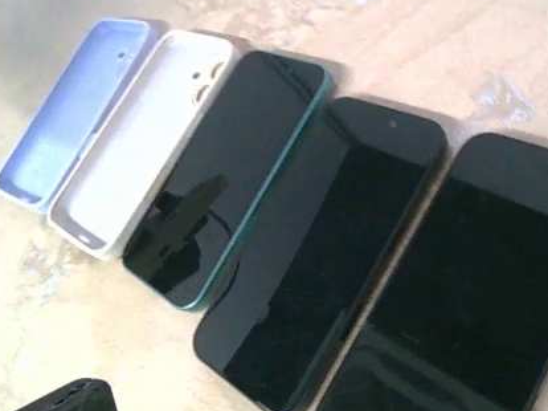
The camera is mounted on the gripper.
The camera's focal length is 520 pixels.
What is the maximum extent of the dark phone near [332, 214]?
Answer: approximately 5.7 inches
Could you tell me how far apart the phone case near [111, 53] and the dark phone near [332, 214] really are?
Answer: approximately 9.9 inches
What depth would a depth sensor at the camera report for the phone case near [111, 53]?
Answer: approximately 15.0 inches
